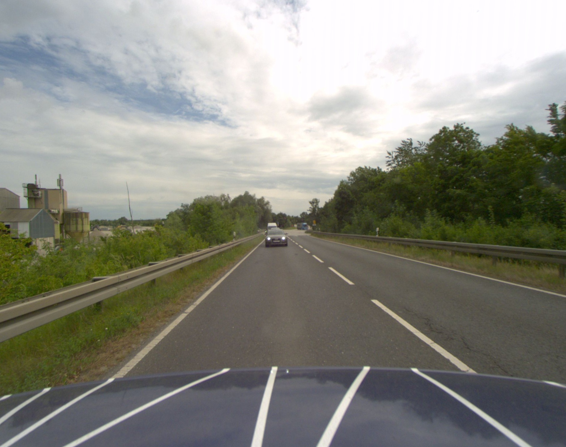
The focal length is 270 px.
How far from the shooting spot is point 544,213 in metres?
10.9

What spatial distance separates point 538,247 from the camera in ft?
31.0

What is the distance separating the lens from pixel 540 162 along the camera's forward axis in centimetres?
1826

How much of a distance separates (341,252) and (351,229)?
46.6 ft

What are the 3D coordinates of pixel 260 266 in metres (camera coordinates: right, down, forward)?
(-0.98, 1.85, 11.59)

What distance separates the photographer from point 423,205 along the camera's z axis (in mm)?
30324

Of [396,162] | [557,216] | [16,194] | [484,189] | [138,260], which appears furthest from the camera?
[16,194]

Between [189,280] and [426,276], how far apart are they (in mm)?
7127

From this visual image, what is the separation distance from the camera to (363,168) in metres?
48.8

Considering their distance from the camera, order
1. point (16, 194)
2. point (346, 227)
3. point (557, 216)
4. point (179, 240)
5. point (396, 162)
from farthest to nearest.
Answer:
point (16, 194) → point (396, 162) → point (346, 227) → point (179, 240) → point (557, 216)

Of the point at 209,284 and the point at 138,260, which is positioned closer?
the point at 209,284

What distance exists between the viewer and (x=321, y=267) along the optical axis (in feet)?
35.7

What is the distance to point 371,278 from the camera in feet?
27.4

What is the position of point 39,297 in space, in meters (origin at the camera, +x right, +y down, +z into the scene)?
(-5.04, 1.52, 5.42)

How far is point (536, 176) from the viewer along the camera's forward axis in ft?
58.1

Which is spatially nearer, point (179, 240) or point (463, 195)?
point (179, 240)

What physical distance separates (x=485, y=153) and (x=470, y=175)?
284 cm

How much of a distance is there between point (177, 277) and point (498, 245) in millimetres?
12406

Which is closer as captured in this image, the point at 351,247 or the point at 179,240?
the point at 179,240

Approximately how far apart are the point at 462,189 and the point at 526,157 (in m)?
4.45

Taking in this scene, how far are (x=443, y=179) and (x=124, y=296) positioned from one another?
26.1 meters

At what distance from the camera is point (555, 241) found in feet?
31.0

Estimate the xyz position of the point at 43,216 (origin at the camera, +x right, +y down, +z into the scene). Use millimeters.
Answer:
(-59728, -1690, 65993)
